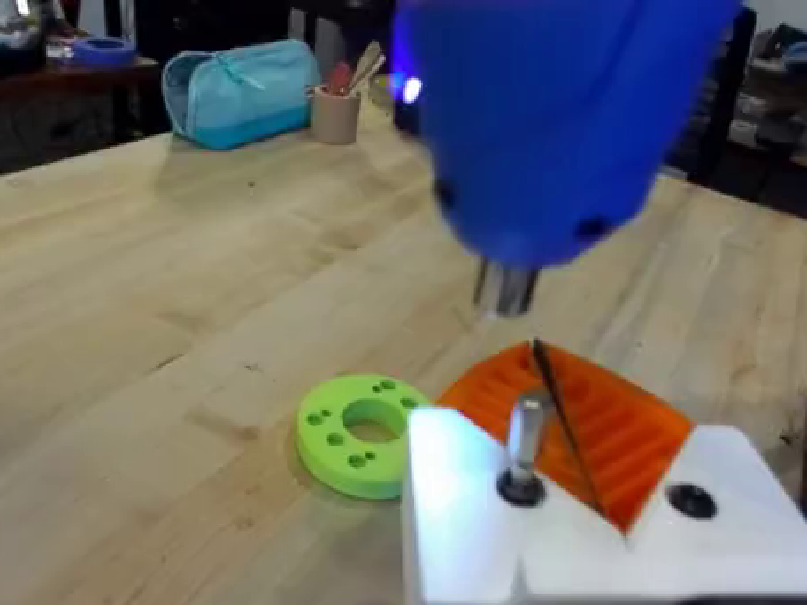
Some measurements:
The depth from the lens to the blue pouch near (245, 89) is 73 centimetres.
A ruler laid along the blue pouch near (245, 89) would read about 19 centimetres.
